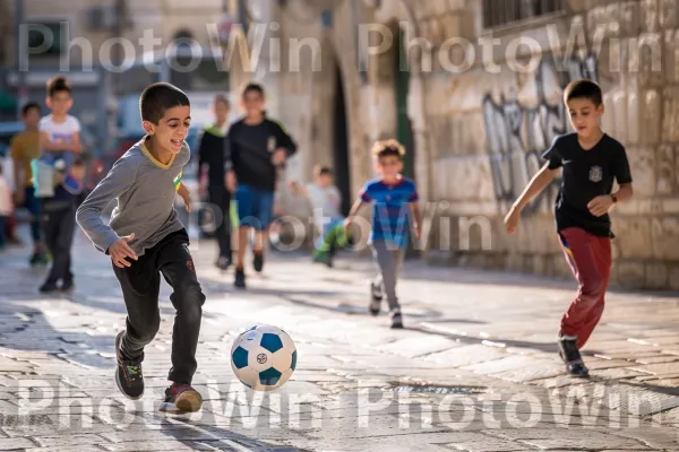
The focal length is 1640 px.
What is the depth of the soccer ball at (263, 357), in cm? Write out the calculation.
Edge pixels: (229, 355), (297, 355)
Physical span ≈ 30.3 cm
Span in the image = 297 − 229 = 68 px
Depth = focal length × physical span / span in the image = 1640 × 30.3 / 68 = 730.8 cm
